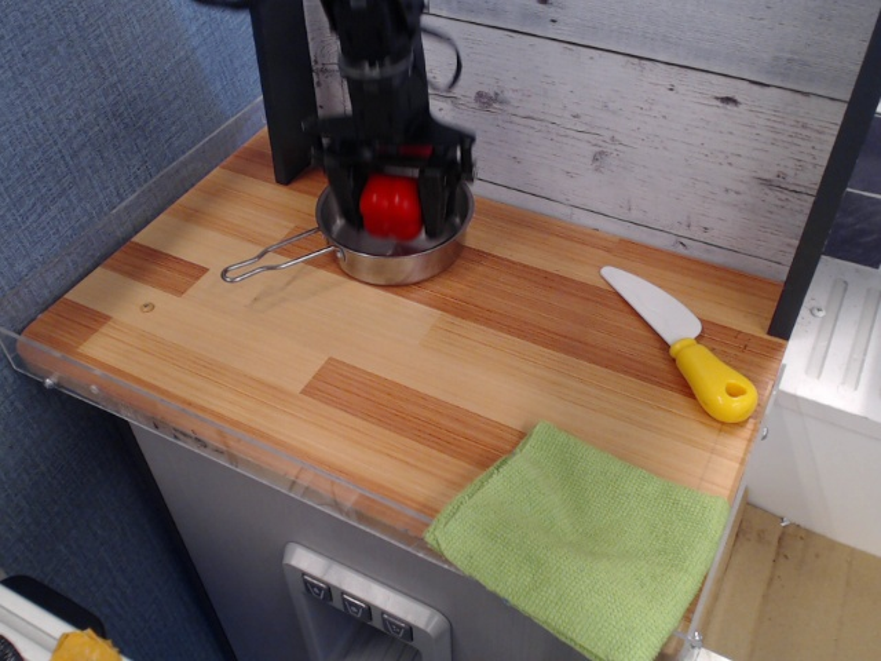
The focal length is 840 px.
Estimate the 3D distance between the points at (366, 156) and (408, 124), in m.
0.04
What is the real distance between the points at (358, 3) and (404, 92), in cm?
5.6
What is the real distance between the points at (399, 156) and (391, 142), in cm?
2.3
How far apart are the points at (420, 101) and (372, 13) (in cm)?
7.2
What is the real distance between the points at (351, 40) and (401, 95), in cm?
4.0
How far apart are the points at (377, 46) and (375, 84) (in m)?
0.02
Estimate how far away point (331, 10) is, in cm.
42.9
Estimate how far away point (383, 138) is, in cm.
46.5
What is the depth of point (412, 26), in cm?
43.0
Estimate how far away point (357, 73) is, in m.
0.43
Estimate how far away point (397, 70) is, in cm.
43.3
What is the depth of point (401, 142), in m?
0.46
